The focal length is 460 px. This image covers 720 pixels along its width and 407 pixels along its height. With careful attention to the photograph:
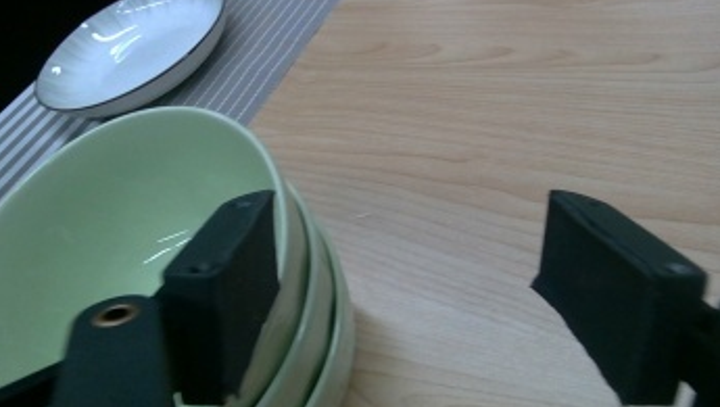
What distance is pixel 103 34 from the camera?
1.465 feet

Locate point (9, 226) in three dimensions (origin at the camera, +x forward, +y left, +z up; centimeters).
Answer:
(17.1, 13.0, -0.8)

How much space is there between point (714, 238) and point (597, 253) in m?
0.156

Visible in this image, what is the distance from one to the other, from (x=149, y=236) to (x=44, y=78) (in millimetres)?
307

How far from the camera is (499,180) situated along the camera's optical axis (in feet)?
0.785

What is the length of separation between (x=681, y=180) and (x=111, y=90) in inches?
16.87

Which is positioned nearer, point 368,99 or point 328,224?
point 328,224

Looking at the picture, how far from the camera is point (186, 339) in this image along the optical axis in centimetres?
7.2

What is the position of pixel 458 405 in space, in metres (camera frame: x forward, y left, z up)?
(0.185, -0.040, -0.083)

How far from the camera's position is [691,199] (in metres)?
0.203

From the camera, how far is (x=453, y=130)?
26.8cm

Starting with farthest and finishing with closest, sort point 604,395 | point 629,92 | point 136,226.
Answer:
1. point 629,92
2. point 136,226
3. point 604,395

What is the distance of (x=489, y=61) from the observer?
29.2 centimetres

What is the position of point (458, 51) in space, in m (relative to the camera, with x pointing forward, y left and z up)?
(0.307, -0.067, 0.105)

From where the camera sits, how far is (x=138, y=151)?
7.03 inches

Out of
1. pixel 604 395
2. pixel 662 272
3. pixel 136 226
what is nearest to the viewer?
pixel 662 272

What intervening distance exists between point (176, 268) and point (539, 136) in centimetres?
22.3

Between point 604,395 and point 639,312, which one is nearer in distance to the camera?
point 639,312

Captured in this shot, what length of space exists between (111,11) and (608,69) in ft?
1.475

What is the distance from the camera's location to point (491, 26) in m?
0.311

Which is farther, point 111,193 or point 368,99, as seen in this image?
point 368,99

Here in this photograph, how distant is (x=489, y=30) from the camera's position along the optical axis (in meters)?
0.310

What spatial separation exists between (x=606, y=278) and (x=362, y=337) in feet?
0.491
